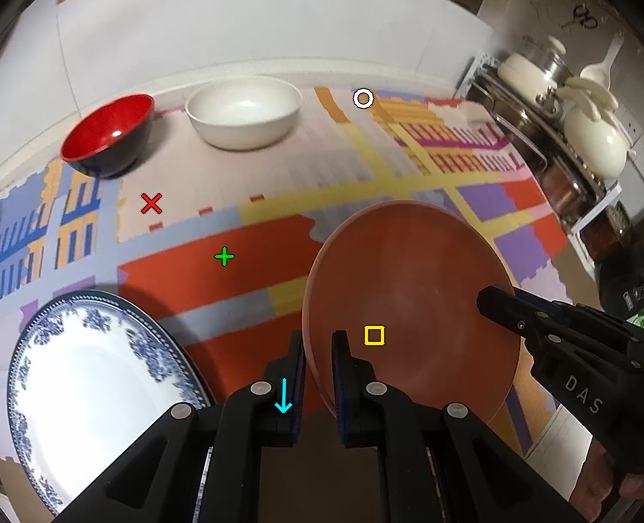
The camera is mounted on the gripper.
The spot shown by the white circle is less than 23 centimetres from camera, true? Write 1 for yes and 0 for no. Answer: 0
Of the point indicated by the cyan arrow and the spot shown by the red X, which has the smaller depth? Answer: the point indicated by the cyan arrow
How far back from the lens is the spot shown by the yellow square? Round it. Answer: 14 centimetres
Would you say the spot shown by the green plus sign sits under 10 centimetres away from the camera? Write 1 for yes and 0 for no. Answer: 0
